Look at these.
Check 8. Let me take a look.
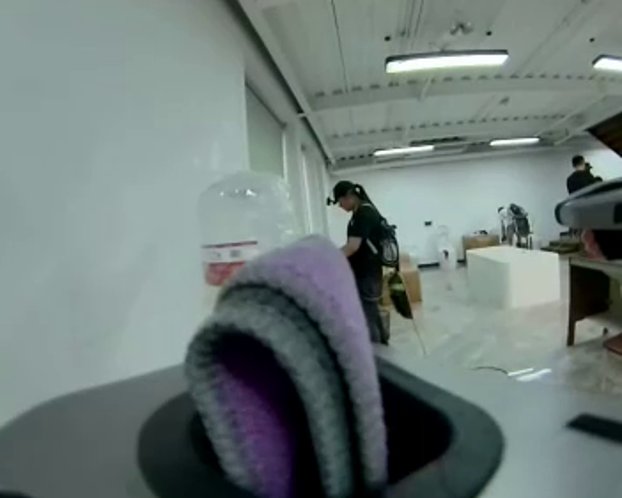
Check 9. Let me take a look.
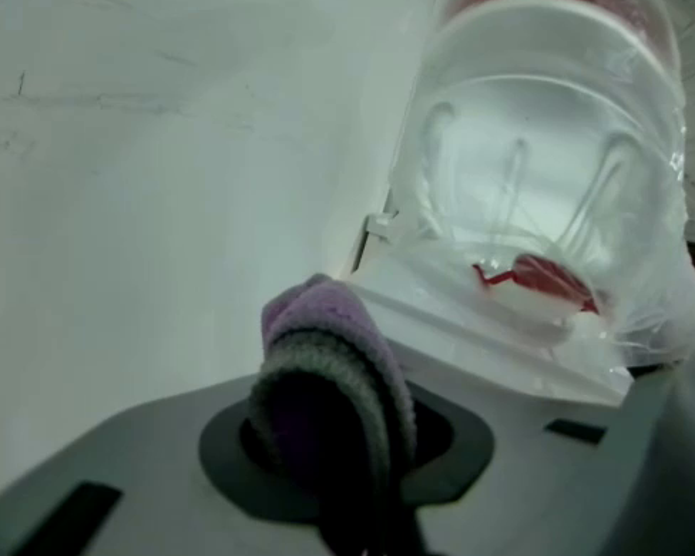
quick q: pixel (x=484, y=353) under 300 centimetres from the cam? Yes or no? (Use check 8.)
Yes

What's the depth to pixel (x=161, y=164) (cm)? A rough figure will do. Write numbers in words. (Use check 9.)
Eighteen centimetres

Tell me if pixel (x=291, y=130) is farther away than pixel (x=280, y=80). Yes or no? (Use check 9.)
Yes

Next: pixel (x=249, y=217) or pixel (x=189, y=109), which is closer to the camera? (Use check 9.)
Pixel (x=189, y=109)

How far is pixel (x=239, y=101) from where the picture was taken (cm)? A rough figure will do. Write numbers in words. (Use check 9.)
Twenty-two centimetres

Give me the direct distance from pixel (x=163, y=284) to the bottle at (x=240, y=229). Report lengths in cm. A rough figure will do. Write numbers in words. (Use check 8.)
Forty-six centimetres

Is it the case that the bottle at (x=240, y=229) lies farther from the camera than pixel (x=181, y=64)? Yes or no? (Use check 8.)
No

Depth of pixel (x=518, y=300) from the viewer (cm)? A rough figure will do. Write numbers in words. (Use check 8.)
Two hundred sixty-three centimetres

